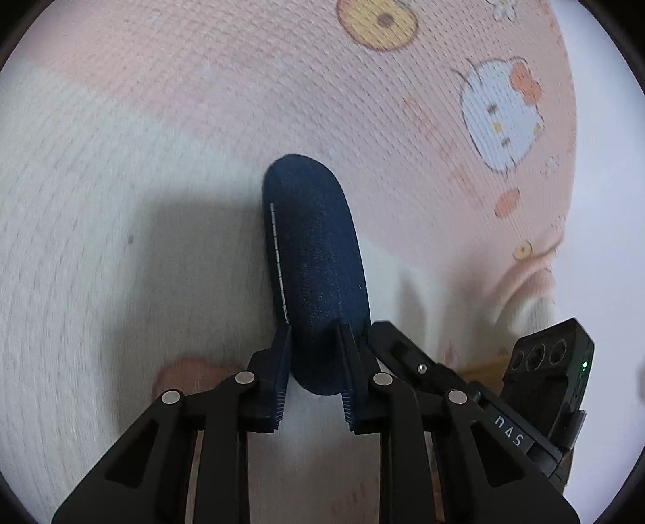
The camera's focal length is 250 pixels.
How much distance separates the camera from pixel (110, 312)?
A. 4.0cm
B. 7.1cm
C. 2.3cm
B

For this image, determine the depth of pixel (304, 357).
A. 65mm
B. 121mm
B

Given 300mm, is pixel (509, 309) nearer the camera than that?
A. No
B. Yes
A

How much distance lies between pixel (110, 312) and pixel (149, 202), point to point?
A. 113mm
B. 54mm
B

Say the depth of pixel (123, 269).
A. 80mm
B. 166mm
A

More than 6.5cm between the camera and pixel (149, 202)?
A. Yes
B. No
A

